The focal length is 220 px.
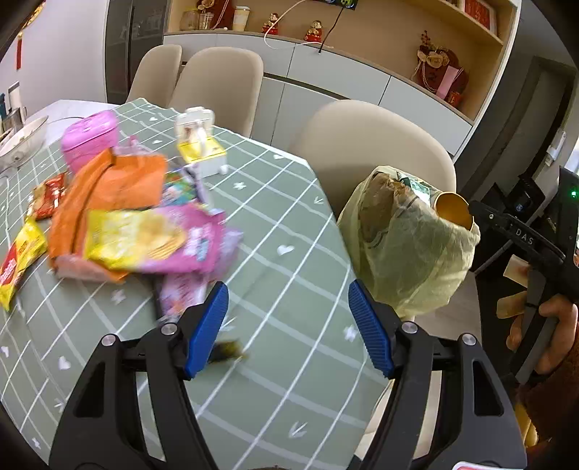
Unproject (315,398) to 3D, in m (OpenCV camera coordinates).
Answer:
(0.023, 0.138, 0.143)

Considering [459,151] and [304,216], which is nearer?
[304,216]

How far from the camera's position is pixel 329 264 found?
23.2 centimetres

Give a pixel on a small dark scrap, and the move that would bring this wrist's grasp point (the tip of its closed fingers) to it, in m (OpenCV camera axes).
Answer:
(228, 351), offset (-0.038, 0.043, -0.006)

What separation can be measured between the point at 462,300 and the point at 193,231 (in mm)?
1828

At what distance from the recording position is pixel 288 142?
1034 millimetres

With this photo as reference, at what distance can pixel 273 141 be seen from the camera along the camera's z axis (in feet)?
3.483

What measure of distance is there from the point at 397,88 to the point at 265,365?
0.972m

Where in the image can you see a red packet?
(49, 195)

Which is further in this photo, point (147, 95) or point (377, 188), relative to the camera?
point (147, 95)

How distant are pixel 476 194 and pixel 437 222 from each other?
2763 mm

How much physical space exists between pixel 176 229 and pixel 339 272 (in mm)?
166

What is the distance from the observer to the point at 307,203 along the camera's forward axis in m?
0.289

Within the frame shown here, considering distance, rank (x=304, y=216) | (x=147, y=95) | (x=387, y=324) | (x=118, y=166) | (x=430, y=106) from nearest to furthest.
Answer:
(x=387, y=324) < (x=118, y=166) < (x=304, y=216) < (x=430, y=106) < (x=147, y=95)

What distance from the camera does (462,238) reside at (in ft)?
0.724

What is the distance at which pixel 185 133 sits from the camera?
26.4 centimetres

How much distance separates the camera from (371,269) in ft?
0.981

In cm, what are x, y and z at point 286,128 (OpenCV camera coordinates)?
(-0.7, -49.0, 98.8)

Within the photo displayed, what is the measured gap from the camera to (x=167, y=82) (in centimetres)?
81.5
